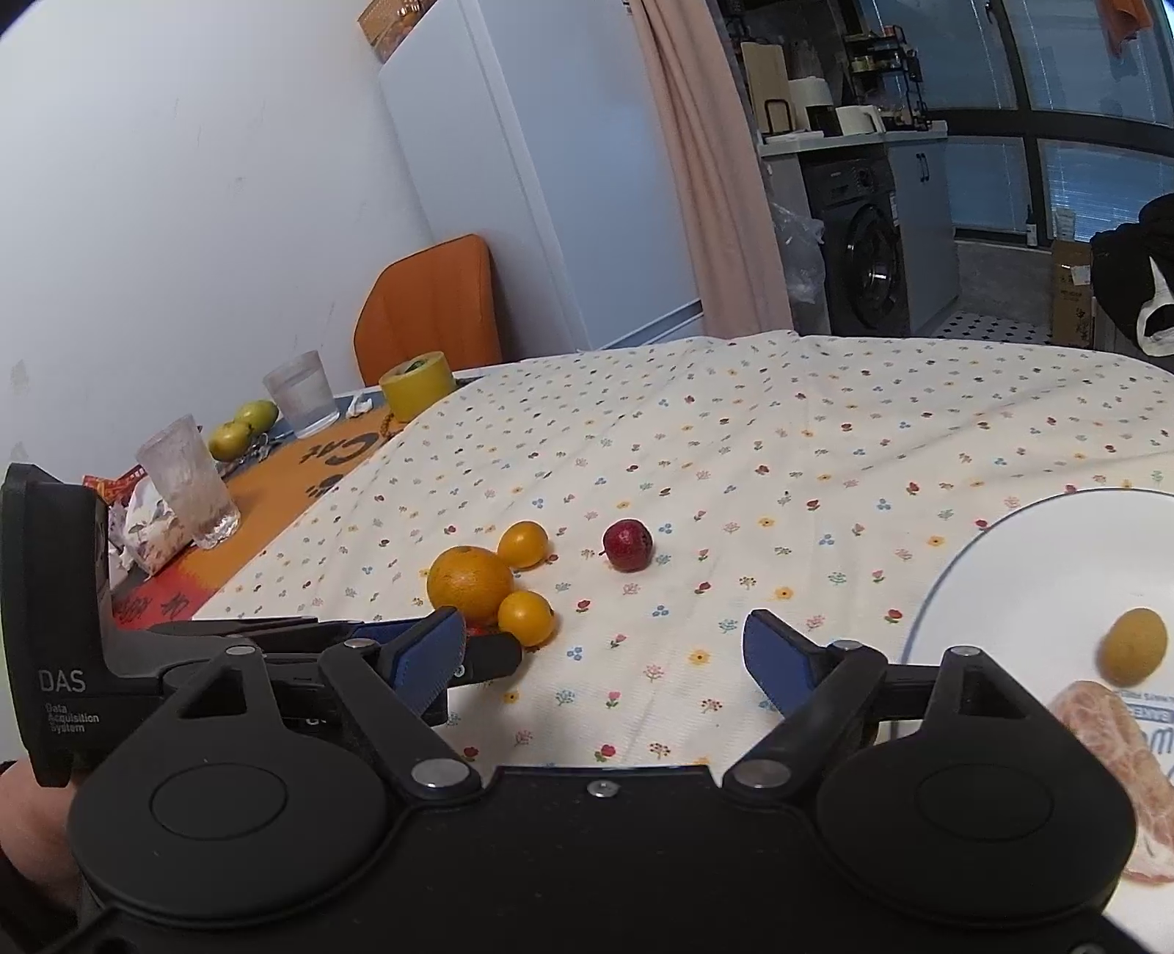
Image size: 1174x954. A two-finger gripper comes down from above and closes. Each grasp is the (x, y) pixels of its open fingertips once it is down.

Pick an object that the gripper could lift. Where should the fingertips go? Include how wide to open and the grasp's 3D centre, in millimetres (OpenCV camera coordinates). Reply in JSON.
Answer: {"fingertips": [[613, 600], [657, 516]], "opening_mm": 62, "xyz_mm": [16, 34, 268]}

